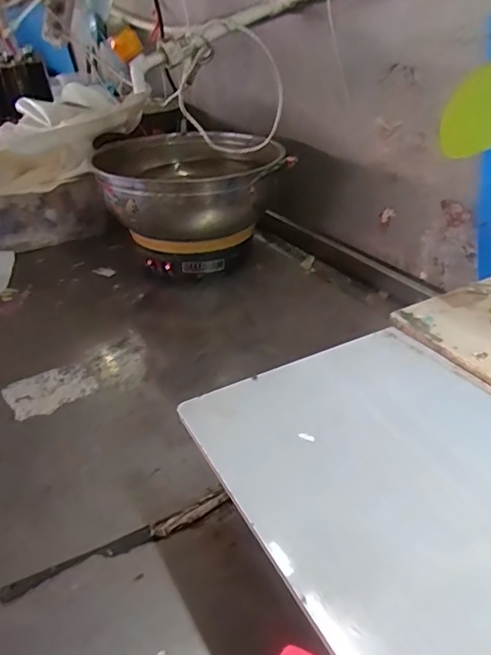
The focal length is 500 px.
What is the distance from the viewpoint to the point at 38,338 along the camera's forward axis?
78.6 cm

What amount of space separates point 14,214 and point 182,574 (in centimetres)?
77.1

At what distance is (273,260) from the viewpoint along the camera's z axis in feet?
3.006

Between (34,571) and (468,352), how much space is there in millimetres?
426

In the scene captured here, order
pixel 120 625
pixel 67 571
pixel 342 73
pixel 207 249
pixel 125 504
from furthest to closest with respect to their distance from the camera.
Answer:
pixel 207 249, pixel 342 73, pixel 125 504, pixel 67 571, pixel 120 625

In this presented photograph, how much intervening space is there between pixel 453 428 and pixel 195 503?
0.819ft

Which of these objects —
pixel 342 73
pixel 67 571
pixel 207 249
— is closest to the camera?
pixel 67 571

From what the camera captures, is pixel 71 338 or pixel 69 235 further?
pixel 69 235

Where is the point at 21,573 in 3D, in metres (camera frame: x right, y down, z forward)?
(-0.191, 0.210, 0.431)

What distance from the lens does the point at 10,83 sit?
53.24 inches

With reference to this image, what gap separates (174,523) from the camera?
18.65 inches

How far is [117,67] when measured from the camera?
1.424 metres

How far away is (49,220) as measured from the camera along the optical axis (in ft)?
3.220

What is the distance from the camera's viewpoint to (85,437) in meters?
0.576

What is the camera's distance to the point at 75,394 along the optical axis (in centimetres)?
63.5

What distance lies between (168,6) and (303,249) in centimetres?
64.2

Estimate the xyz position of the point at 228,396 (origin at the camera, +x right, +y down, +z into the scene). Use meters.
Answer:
(-0.014, 0.060, 0.436)

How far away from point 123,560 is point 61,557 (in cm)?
5.5

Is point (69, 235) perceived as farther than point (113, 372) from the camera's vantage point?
Yes

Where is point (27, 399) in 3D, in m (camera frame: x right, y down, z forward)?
(-0.270, 0.089, 0.625)

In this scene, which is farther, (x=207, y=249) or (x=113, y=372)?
(x=207, y=249)

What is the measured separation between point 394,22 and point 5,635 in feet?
2.542

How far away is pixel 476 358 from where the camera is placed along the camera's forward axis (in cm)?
44.8
